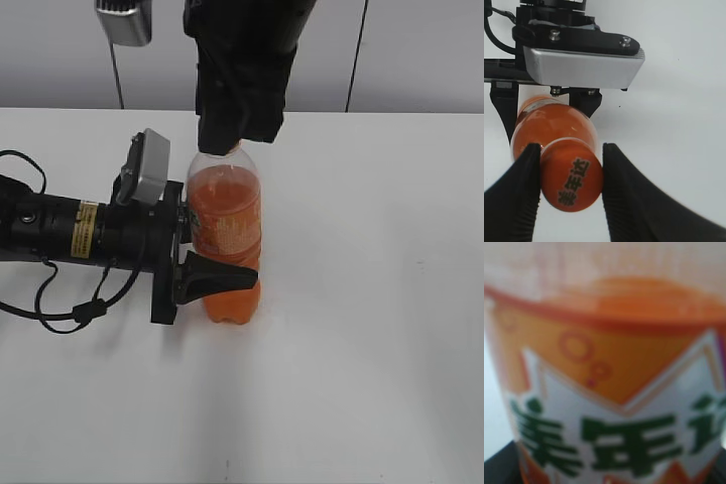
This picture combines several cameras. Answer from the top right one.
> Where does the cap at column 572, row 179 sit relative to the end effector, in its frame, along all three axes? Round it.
0 cm left / 0 cm down / 1 cm back.
